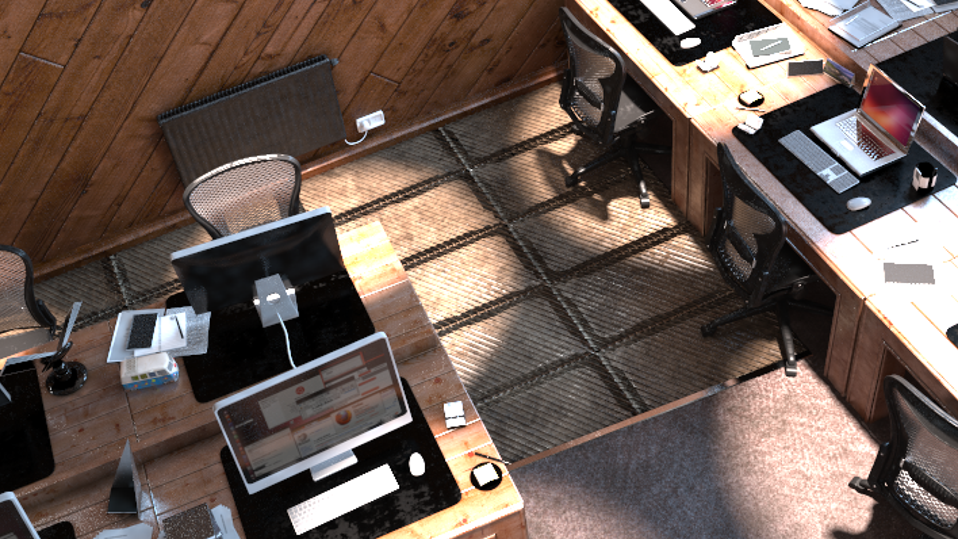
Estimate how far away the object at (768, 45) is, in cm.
635.3
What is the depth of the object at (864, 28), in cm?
637.2
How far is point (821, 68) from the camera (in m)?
6.103
